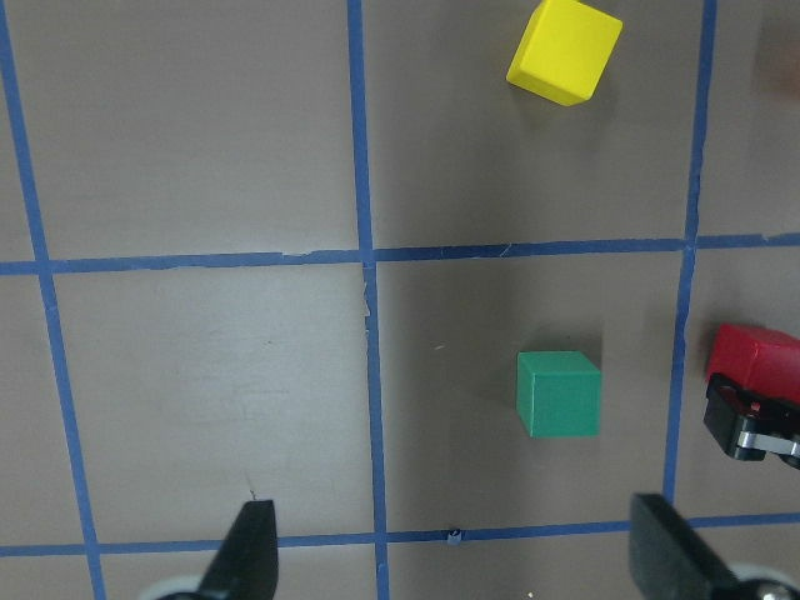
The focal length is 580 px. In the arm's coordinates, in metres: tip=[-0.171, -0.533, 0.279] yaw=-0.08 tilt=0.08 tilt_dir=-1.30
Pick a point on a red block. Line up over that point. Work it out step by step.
Red block: pixel (759, 356)
Spot straight below the gripper: (412, 309)
Error right in the image ~ 0.238 m
Error up in the image ~ -0.029 m
Image right, in the arm's axes = (cos(yaw), sin(yaw)) = (cos(-0.08), sin(-0.08)) = (0.997, -0.080)
Image up, in the arm's axes = (-sin(yaw), cos(yaw)) = (0.080, 0.997)
Move = error right * image right + error up * image up = 0.238 * (0.997, -0.080) + (-0.029) * (0.080, 0.997) = (0.235, -0.048) m
New position = tip + move = (-0.171, -0.533) + (0.235, -0.048) = (0.064, -0.581) m
Length of the move = sqrt(0.235**2 + (-0.048)**2) = 0.240 m
Lined up before moving (within 0.02 m)? 0.240 >= 0.02, so no
